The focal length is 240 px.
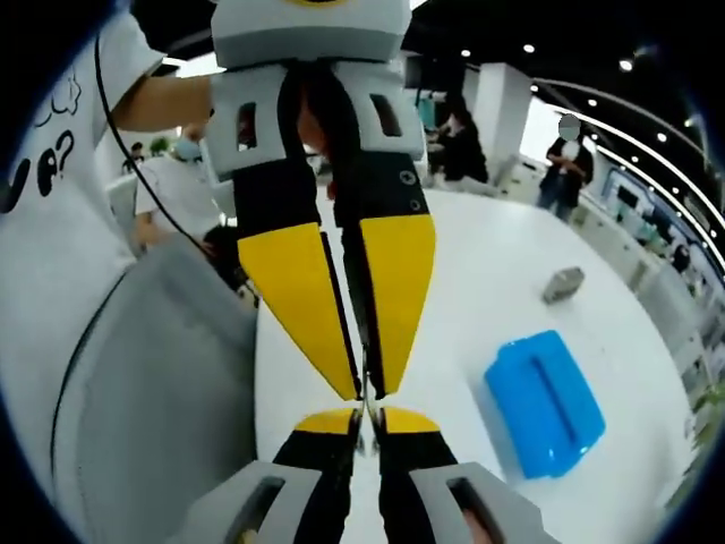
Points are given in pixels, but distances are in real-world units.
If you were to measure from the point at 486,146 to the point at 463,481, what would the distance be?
377.5 cm

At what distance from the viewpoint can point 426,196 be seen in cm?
68.5

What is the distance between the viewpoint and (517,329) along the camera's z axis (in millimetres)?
322

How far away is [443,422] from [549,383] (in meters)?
0.177

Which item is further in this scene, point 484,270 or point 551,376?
point 484,270

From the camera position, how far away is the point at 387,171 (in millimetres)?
69

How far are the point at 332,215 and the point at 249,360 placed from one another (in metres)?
0.375

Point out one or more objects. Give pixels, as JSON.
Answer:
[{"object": "tweezers", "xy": [365, 404]}]

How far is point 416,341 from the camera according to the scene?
0.296m

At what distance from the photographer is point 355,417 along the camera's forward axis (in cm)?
9.3

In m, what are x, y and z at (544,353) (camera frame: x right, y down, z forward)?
(0.252, 0.091, 0.262)

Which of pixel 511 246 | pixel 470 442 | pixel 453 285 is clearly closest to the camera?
pixel 470 442

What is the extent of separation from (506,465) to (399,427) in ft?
0.703

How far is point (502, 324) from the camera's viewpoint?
32.6 cm

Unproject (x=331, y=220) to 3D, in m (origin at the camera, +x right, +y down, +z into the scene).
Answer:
(-0.077, -0.150, 0.510)

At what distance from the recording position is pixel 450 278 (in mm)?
396

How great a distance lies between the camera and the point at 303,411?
0.711 ft

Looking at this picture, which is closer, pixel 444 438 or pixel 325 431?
pixel 325 431
